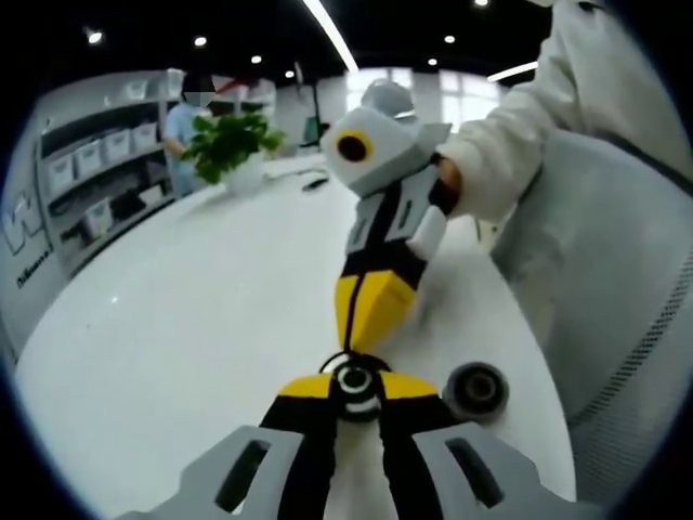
Pixel 301,179 farther than pixel 304,246 by (centimetres)? Return JSON.
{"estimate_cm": 43.3}

What's the distance to pixel 379,278 from the camera position (centimetres)? Return JSON.
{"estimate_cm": 12.7}

How far is pixel 292,300 from where the picture was taken (centimetres)? Return JSON.
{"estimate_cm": 21.5}

Which one is more in the foreground, pixel 270,367 or pixel 302,430? Return JSON.
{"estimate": "pixel 302,430"}

How far are pixel 292,300 and pixel 302,430 from each other (centimetres)? Return JSON.
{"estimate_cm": 16.1}

Is distance camera to pixel 311,212 smaller than 30 centimetres? Return JSON.
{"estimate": false}

